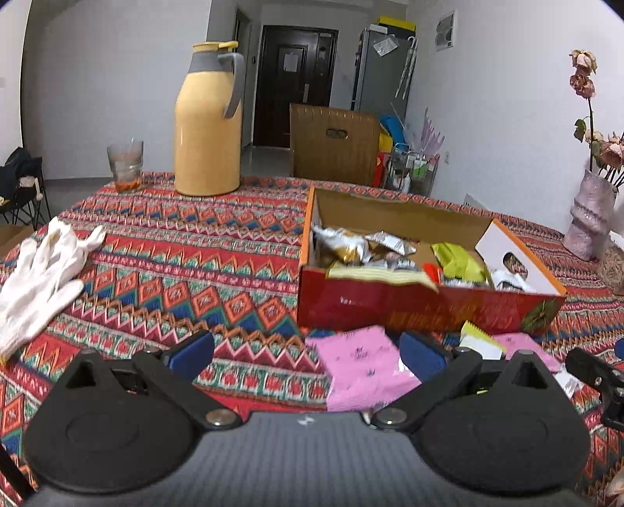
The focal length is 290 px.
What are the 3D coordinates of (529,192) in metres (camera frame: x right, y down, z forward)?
(0.932, -0.285, 0.943)

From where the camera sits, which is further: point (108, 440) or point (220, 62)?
point (220, 62)

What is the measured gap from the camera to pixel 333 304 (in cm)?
25.5

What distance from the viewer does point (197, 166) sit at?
0.51 meters

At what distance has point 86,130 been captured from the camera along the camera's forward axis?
2.26 metres

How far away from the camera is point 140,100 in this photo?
2.17 m

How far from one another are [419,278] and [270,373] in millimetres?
145

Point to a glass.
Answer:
(126, 166)

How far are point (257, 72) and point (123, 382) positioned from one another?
4.93 m

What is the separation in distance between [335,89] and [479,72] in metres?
3.29

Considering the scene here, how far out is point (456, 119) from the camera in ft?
5.24

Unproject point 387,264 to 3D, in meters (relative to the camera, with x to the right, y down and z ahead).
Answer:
(0.069, 0.003, 0.248)

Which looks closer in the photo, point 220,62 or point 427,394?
point 427,394

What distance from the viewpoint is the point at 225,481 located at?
3.9 centimetres

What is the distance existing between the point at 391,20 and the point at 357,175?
8.225ft

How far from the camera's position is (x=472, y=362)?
0.275ft

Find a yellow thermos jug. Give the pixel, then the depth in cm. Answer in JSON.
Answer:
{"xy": [209, 121], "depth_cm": 46.5}

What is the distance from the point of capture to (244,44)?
3043 millimetres

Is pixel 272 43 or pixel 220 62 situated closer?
pixel 220 62

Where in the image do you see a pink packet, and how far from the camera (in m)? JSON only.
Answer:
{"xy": [363, 367], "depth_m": 0.206}
